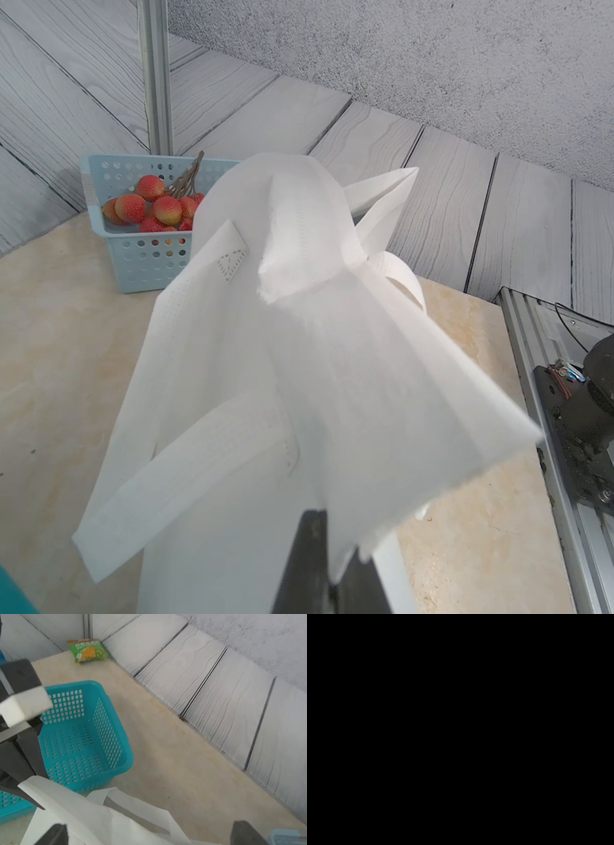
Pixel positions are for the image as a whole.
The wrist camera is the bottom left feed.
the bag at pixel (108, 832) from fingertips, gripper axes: Left by 1.5 in, down by 4.3 in, forward by 2.8 in
